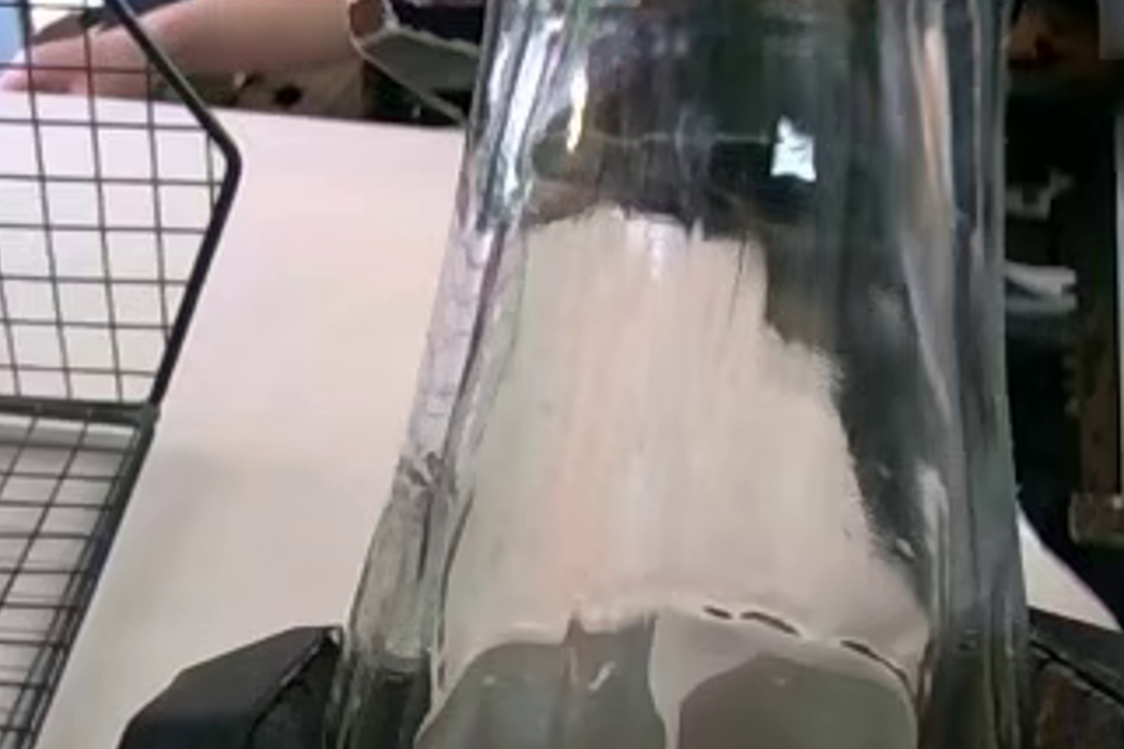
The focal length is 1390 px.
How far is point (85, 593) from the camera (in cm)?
27.7
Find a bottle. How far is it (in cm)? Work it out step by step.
Location: (691, 204)
Edges: (378, 539), (1017, 581)
Size in the image = √((1017 - 378)² + (581 - 539)²) = 640 px
Physical size ≈ 3.7 cm
Distance = focal length × physical size / size in the image = 1390 × 3.7 / 640 = 8.0 cm
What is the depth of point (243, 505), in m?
0.313
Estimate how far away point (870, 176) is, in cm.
7.2
